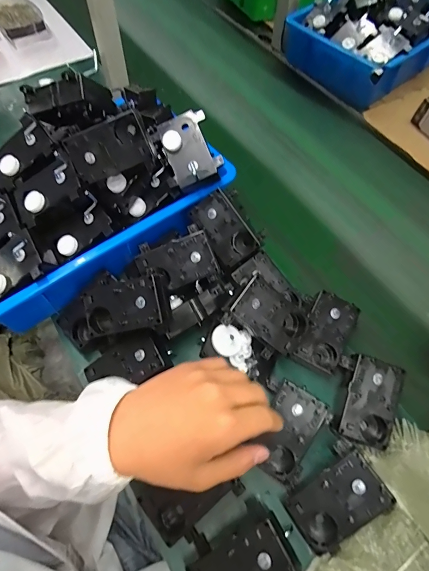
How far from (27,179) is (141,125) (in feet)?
0.60

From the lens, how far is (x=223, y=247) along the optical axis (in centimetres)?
48.3

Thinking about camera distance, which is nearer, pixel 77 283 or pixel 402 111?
pixel 77 283

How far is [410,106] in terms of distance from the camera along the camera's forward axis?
80.5 centimetres

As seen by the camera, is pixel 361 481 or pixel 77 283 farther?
pixel 77 283

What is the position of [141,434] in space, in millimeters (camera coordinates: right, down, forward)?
(-53, 110, 257)

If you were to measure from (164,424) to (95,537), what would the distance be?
30.0 centimetres

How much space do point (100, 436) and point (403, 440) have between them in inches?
14.55

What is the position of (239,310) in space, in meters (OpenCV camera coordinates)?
(0.031, 0.031, 0.422)

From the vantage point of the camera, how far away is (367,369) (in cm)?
43.1

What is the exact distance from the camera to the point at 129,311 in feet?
1.36

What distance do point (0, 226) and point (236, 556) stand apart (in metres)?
0.49

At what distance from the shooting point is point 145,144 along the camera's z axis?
443 mm

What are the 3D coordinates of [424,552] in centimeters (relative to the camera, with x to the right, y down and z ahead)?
(21.8, 27.6, 36.2)

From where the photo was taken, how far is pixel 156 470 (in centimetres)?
25.5

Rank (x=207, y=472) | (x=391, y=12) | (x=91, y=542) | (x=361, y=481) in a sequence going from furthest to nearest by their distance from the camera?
(x=391, y=12) > (x=91, y=542) > (x=361, y=481) > (x=207, y=472)

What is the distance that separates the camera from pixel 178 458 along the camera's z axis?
0.834 ft

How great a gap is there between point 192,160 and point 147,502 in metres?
0.43

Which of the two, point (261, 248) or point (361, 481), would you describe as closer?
point (361, 481)

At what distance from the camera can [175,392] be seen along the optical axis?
274mm

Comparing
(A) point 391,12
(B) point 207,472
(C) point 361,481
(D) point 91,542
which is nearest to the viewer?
(B) point 207,472

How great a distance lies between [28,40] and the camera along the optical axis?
0.92 metres

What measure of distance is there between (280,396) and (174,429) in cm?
18.6
